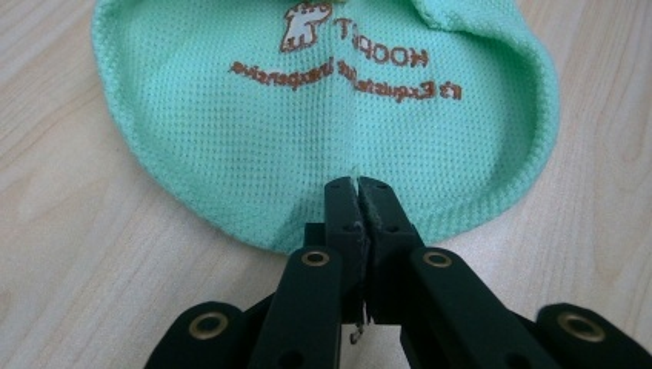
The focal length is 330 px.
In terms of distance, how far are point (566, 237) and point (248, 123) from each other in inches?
4.73

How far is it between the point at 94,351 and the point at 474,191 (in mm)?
124

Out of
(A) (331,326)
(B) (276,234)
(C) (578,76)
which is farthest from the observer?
(C) (578,76)

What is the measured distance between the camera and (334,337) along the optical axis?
50mm

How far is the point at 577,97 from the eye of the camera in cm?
14.3

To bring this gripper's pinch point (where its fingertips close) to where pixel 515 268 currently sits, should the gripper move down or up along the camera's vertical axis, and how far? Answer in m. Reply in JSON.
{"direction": "down", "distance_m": 0.022}

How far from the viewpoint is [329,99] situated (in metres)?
0.105

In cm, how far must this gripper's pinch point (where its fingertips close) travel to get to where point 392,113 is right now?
3.5

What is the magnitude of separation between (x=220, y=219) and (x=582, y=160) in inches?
5.49

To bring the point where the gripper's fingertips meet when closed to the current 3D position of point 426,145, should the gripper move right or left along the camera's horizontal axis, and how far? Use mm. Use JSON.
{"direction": "right", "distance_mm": 23}

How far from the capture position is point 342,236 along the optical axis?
2.89 inches

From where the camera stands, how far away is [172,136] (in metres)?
0.101

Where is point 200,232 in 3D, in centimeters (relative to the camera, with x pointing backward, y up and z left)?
(-10.9, -1.6, 4.1)

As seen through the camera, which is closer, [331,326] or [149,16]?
[331,326]

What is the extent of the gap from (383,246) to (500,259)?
0.222 ft

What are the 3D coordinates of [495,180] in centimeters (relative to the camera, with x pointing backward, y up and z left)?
(-10.6, 0.1, -5.4)

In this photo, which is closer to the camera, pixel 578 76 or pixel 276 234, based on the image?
pixel 276 234

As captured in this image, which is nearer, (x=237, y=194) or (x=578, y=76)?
(x=237, y=194)

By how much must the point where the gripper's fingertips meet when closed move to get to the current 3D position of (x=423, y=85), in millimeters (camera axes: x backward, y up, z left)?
(-7, 43, -26)

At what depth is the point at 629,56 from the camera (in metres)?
0.153

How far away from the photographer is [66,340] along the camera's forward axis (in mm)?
98

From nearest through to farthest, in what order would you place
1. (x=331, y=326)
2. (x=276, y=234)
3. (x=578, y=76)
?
(x=331, y=326), (x=276, y=234), (x=578, y=76)

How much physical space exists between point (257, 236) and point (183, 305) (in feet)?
0.117

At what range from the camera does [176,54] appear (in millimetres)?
110

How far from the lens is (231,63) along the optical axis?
110 mm

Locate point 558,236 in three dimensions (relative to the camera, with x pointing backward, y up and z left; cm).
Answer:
(-12.2, -1.9, -8.5)

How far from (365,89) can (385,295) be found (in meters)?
0.071
